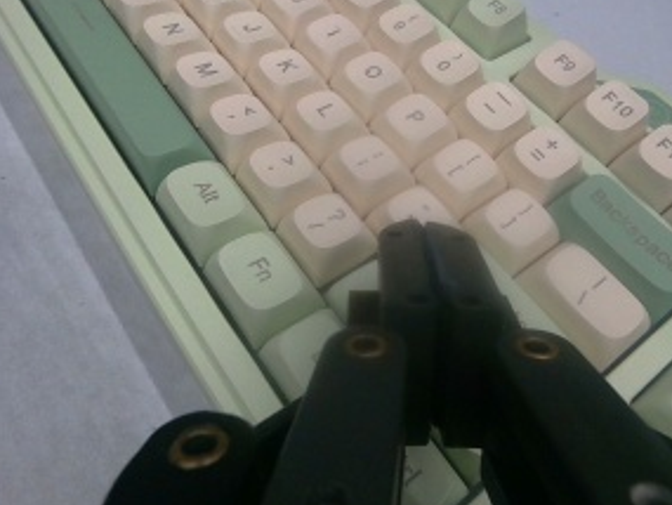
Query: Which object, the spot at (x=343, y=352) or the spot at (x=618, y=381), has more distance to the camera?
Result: the spot at (x=618, y=381)
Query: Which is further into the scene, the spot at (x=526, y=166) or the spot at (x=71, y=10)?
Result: the spot at (x=71, y=10)
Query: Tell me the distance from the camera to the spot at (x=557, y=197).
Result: 0.122 meters
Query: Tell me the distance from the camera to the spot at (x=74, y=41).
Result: 0.139 meters
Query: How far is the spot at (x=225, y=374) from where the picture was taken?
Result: 0.104 meters
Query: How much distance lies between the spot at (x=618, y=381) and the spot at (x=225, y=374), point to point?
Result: 0.082 meters
